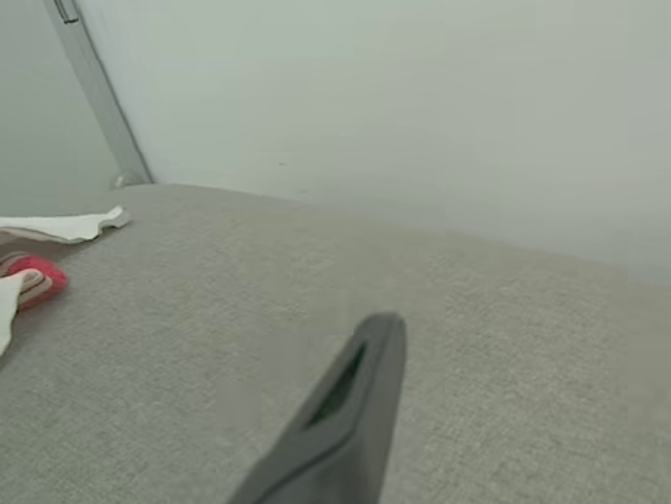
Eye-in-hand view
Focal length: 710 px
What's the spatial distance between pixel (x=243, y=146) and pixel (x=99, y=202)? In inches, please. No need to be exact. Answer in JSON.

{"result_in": 9}

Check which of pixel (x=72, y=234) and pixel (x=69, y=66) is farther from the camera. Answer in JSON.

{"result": "pixel (x=69, y=66)"}

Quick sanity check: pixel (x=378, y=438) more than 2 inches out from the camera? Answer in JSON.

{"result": true}

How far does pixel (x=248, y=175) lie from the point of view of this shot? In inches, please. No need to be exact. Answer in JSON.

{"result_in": 34}

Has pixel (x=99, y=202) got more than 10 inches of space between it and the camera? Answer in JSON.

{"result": true}

